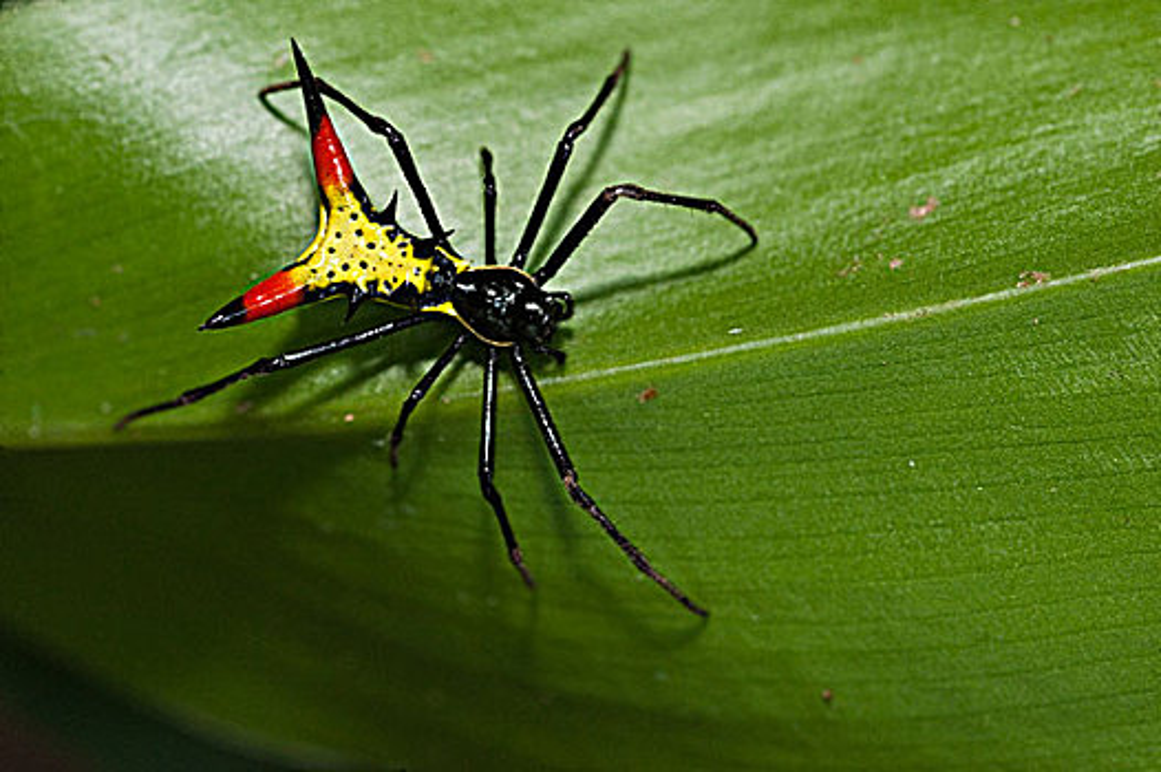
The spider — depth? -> 5.1 centimetres
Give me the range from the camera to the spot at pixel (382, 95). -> 5.0 centimetres
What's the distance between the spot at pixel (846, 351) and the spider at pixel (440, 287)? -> 1.3 centimetres
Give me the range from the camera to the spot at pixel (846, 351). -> 4.6 centimetres
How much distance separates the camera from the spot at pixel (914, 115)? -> 4.9 centimetres
